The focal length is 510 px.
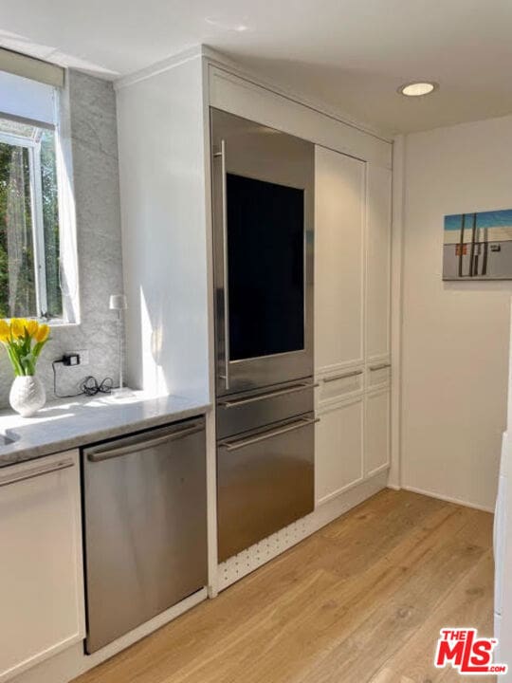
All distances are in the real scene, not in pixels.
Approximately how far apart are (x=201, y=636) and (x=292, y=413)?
3.72 feet

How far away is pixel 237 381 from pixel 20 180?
1401mm

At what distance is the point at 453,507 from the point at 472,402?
0.70 m

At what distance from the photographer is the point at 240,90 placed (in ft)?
7.75

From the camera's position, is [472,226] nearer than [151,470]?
No

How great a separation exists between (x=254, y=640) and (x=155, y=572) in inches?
19.5

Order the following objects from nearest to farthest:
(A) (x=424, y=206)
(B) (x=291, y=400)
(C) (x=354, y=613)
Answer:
(C) (x=354, y=613), (B) (x=291, y=400), (A) (x=424, y=206)

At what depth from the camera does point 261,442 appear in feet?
8.47

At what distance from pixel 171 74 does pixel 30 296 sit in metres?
1.23

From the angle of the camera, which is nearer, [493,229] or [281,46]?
[281,46]

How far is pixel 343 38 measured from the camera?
2111 millimetres

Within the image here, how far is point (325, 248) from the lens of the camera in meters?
2.94

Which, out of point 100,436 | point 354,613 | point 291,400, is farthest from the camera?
point 291,400

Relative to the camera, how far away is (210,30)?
2.04 m

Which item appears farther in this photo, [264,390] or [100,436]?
[264,390]

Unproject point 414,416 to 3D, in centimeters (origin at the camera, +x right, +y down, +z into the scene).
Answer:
(110, 52, 357)

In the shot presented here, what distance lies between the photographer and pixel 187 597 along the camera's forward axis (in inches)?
90.6

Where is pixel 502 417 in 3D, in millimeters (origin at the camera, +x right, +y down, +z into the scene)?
(1530, 475, 3191)

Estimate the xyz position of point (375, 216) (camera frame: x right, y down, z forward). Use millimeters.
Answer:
(783, -814, 3350)

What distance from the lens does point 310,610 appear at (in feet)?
7.57

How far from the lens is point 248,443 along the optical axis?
249 cm

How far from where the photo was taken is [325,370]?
3.00 metres

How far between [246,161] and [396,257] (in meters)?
1.54
